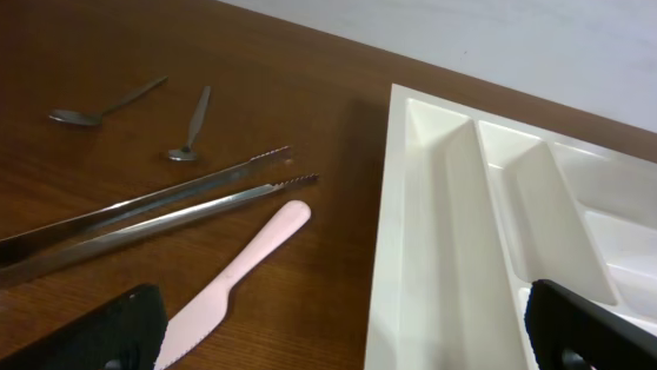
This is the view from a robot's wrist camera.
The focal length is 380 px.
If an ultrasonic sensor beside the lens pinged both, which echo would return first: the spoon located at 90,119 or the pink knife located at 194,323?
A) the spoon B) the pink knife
B)
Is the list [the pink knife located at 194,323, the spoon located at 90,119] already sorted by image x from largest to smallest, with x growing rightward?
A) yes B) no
A)
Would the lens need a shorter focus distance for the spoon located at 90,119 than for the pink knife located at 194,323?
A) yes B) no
B)
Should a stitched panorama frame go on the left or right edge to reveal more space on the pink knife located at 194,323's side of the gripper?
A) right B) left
B)
